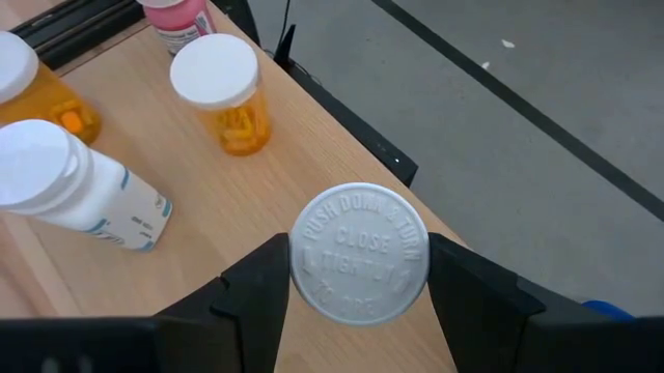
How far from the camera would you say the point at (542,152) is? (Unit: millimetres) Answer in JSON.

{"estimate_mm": 1273}

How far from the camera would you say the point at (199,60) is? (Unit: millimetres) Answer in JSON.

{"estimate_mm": 174}

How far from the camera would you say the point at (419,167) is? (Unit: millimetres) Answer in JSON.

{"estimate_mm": 1255}

